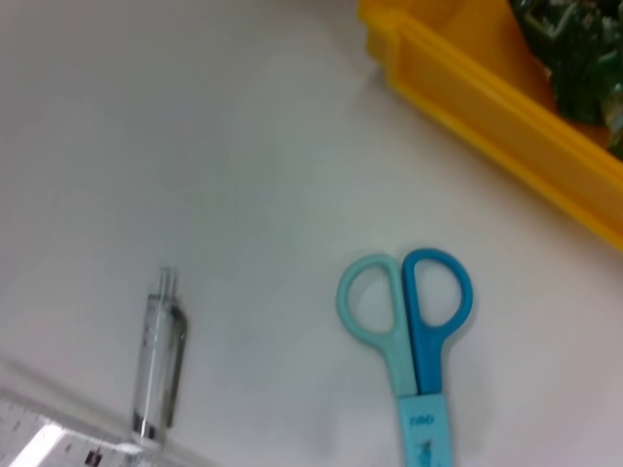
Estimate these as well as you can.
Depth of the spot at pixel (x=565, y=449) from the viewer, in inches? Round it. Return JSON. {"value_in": 9}
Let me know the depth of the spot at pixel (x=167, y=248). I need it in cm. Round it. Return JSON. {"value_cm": 24}
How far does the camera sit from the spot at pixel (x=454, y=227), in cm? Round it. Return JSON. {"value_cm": 24}
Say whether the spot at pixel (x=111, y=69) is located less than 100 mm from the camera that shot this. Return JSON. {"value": false}
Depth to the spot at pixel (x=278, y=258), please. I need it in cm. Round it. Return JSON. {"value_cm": 24}
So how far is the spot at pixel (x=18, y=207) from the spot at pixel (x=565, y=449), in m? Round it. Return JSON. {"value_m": 0.23}
